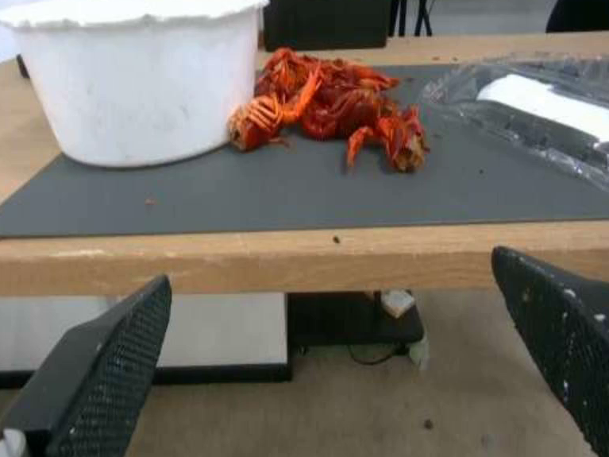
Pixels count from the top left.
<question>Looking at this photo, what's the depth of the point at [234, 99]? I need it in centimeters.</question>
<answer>33.6 cm.</answer>
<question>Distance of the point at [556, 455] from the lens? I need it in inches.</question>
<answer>39.2 in.</answer>
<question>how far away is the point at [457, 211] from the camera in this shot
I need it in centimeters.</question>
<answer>25.9 cm.</answer>
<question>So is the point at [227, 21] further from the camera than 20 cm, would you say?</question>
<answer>Yes.</answer>
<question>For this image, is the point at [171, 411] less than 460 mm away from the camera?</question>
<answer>No.</answer>
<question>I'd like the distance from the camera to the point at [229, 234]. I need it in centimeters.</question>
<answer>24.3 cm.</answer>
